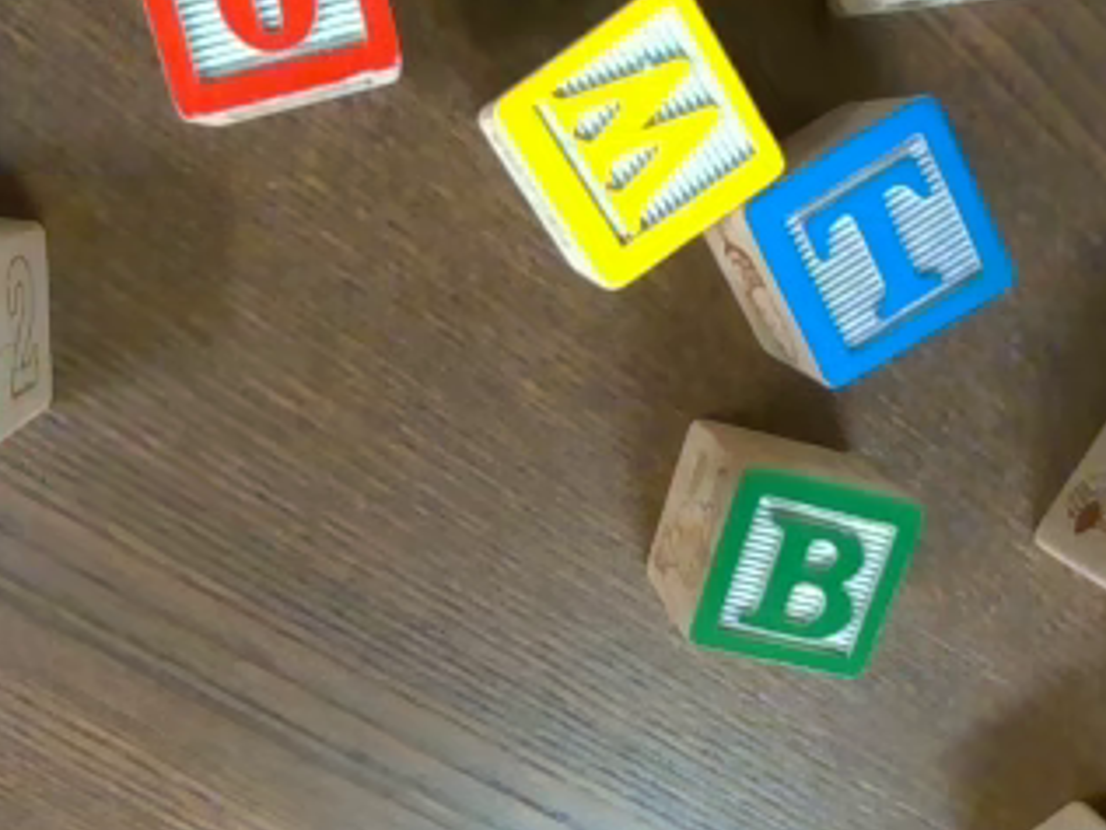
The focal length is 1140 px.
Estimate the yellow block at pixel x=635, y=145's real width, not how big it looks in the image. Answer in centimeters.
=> about 3.1cm
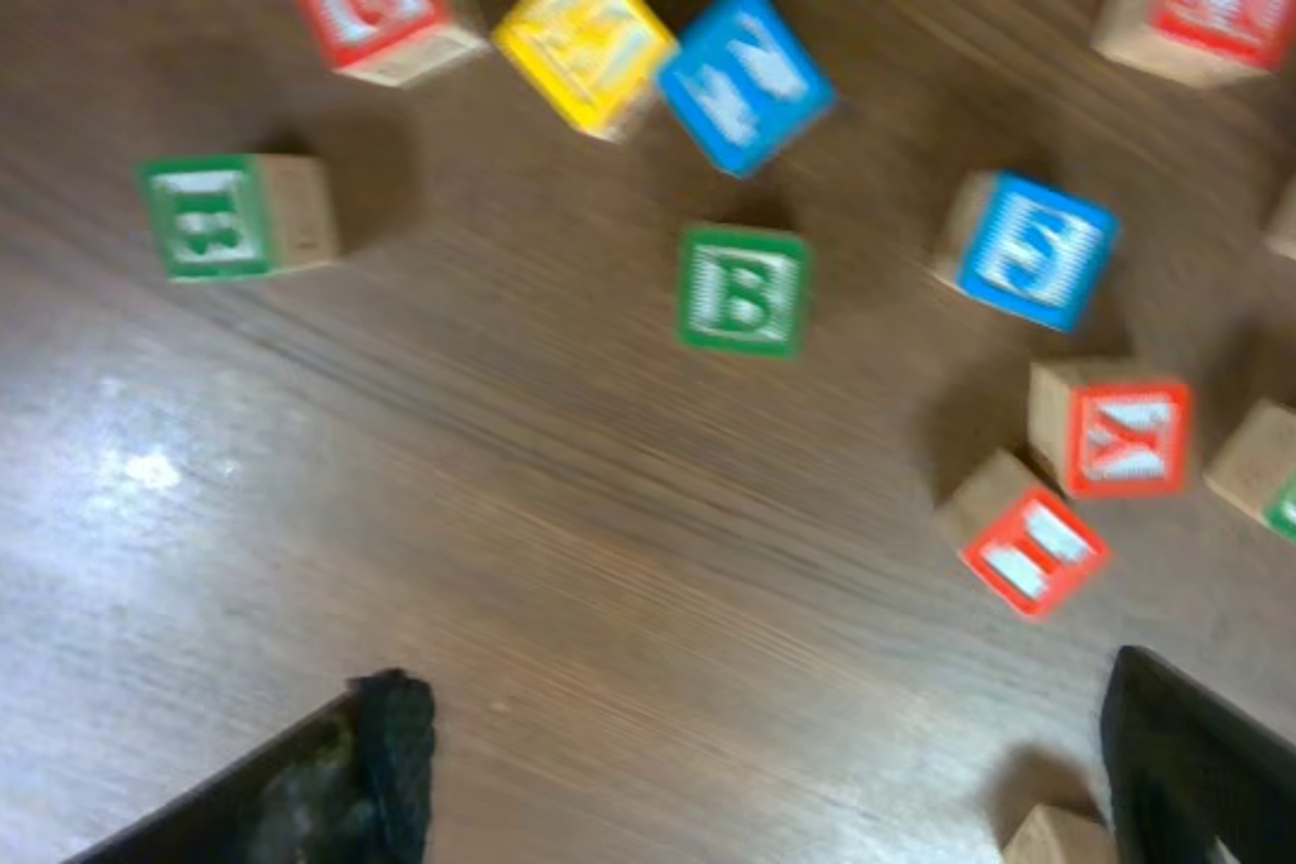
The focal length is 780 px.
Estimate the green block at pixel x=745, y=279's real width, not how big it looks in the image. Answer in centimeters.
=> about 3.2cm
